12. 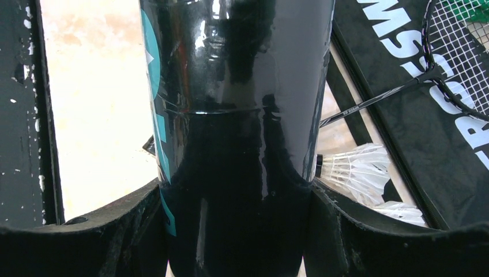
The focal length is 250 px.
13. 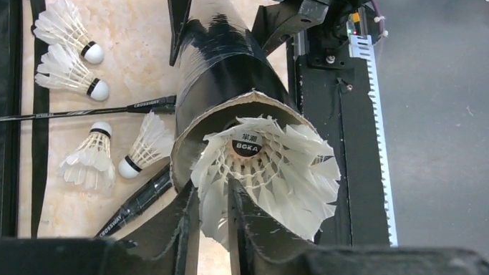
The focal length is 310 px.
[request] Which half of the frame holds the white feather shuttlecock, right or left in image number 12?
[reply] Right
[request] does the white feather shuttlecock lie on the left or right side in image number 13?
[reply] Left
